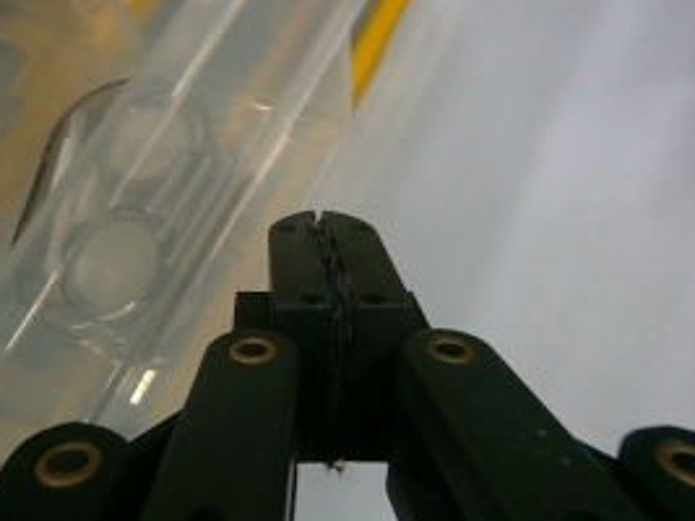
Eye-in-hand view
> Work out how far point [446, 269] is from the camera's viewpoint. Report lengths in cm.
35.5 cm
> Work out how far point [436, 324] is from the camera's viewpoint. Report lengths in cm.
34.4 cm
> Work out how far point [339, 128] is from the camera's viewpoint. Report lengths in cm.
39.1 cm
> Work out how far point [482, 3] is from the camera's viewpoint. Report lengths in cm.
42.4 cm
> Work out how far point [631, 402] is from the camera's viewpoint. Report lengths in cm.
32.5 cm
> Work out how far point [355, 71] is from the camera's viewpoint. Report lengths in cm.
38.0 cm
